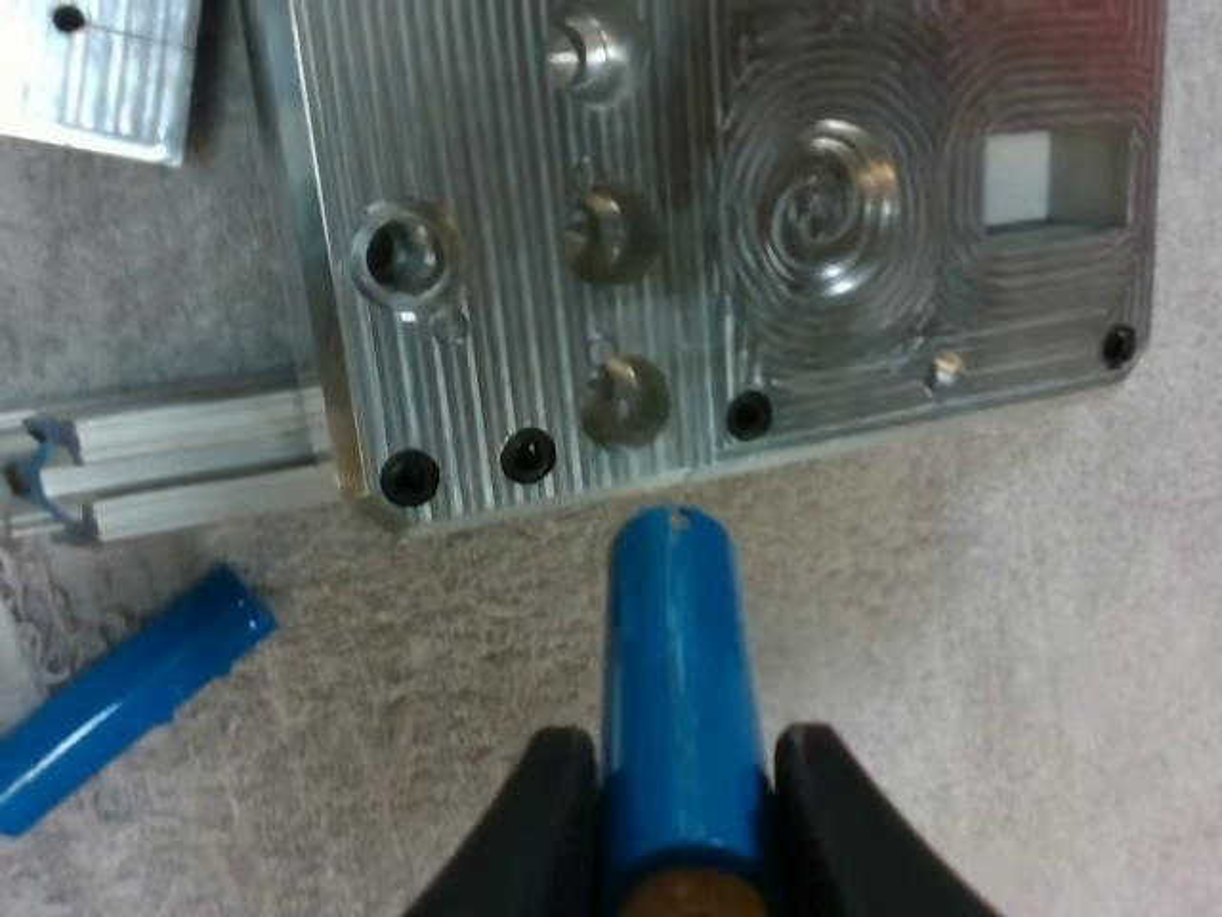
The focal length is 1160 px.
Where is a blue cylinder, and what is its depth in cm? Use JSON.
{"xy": [684, 772], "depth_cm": 10.3}
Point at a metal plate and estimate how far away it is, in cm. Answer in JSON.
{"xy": [596, 220], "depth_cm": 20.7}
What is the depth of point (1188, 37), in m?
0.32
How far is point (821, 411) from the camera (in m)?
0.24
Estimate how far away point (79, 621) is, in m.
0.24
